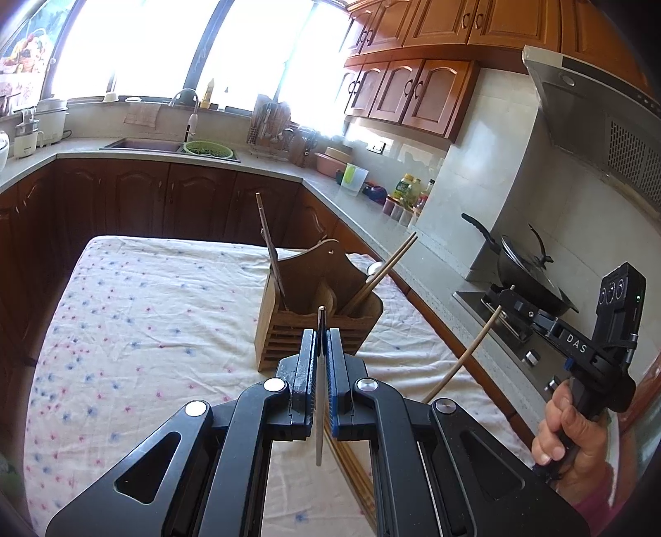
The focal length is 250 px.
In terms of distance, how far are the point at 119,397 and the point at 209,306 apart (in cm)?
22.0

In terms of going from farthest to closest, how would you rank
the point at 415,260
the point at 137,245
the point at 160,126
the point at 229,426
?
the point at 160,126
the point at 415,260
the point at 137,245
the point at 229,426

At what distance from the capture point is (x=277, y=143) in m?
1.50

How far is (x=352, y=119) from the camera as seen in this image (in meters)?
1.89

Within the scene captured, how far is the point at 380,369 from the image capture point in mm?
410

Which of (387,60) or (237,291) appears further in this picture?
(387,60)

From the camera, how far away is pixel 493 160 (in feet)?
2.33

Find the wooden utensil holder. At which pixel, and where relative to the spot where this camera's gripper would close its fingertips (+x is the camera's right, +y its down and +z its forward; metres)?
[314,297], offset (-0.004, 0.001, 0.221)

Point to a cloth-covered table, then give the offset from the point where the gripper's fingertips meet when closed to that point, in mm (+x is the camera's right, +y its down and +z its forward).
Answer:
[136, 306], offset (-292, 22, 204)

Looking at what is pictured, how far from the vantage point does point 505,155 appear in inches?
26.02

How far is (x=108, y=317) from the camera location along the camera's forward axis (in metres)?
0.29

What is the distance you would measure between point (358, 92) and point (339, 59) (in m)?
0.59

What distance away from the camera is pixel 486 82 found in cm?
66.2

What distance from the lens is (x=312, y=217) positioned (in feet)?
3.99

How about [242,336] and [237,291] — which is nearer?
[242,336]

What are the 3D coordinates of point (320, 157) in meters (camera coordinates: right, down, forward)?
(0.017, -0.803, 1.673)

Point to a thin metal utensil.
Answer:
[320,413]

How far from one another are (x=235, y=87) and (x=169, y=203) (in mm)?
1059

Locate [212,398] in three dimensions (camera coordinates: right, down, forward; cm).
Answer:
(-13.1, 15.8, 27.0)

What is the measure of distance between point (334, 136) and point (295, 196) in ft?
2.71
